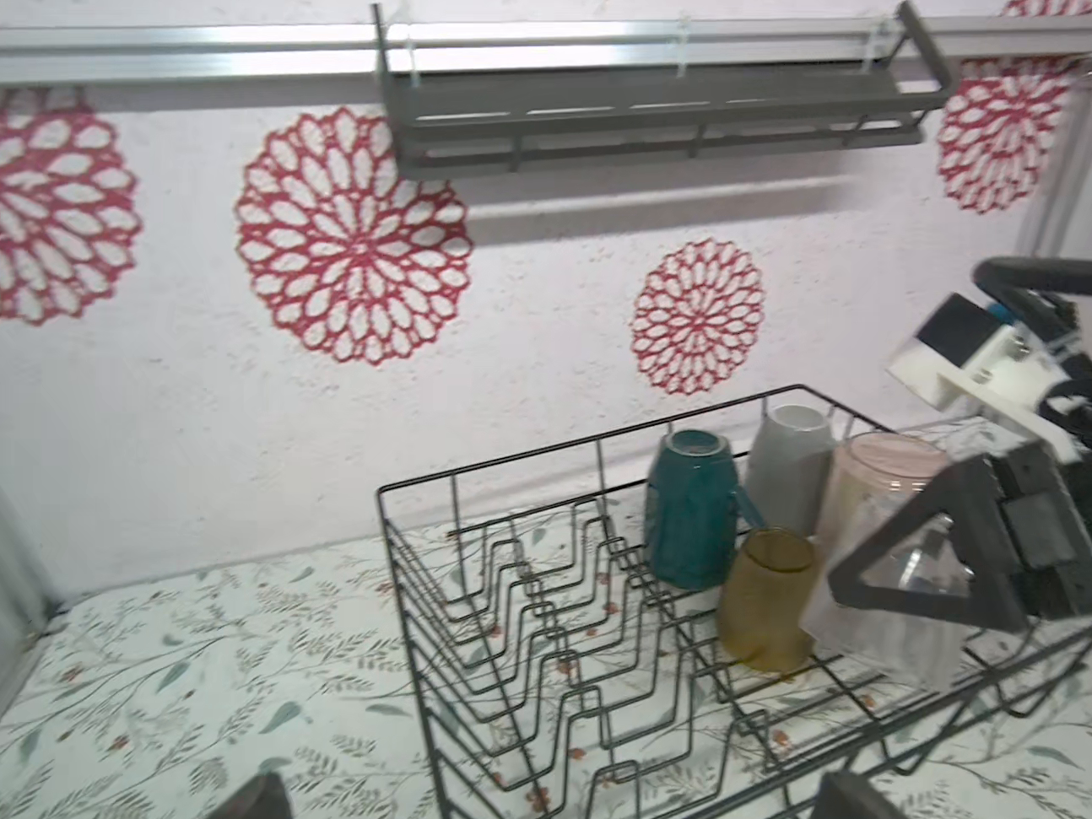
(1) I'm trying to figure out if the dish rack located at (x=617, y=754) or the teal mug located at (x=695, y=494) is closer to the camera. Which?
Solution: The dish rack.
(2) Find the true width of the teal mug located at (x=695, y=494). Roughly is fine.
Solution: Approx. 9 cm.
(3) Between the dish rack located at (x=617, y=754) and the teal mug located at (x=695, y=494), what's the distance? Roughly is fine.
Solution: Approx. 19 cm.
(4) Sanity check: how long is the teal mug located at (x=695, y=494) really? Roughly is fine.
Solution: Approx. 13 cm.
